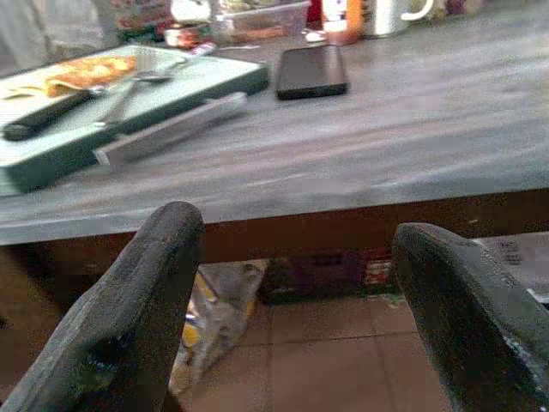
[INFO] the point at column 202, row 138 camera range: 11 in.
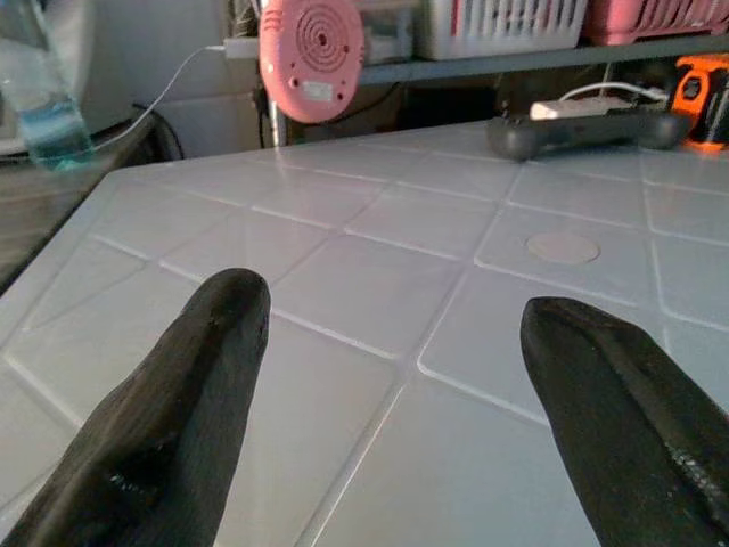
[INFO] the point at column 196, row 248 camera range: 14 in.
